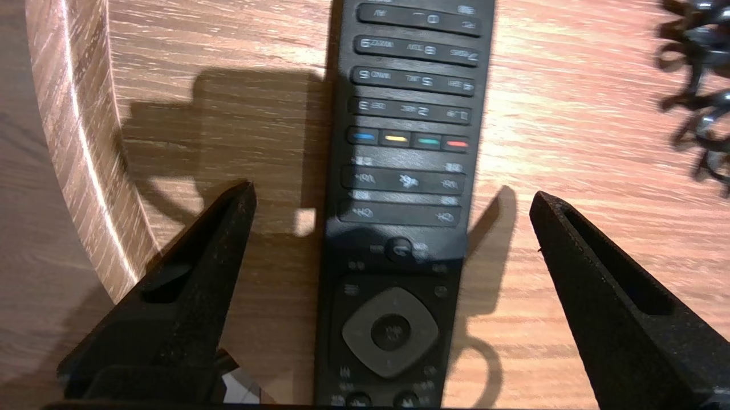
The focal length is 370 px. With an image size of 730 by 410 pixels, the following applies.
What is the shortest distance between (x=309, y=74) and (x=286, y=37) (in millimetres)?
14

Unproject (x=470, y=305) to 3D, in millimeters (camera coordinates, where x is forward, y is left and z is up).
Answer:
(152, -42, -39)

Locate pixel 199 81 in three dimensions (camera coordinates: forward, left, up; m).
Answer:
(0.123, 0.056, 0.043)

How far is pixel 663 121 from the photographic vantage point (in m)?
0.148

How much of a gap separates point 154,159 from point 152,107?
0.67 inches

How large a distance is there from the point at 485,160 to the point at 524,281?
2.12 inches

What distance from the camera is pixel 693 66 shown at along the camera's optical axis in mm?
145

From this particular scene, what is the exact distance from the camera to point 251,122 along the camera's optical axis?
12.7cm

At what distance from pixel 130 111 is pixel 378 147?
83 mm

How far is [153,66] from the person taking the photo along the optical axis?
12.1 cm

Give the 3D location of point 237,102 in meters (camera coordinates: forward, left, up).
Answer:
(0.126, 0.044, 0.036)

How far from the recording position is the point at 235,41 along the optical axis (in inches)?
4.82

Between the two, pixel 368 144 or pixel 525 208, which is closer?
pixel 368 144

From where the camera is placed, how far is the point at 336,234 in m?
0.116

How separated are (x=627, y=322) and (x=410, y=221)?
0.201 ft

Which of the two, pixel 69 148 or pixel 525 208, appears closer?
pixel 69 148

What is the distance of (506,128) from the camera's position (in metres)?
0.140

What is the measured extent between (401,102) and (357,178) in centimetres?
2.7

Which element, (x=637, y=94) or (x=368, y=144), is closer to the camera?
(x=368, y=144)

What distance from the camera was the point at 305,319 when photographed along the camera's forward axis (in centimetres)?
14.0

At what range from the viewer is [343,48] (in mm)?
110
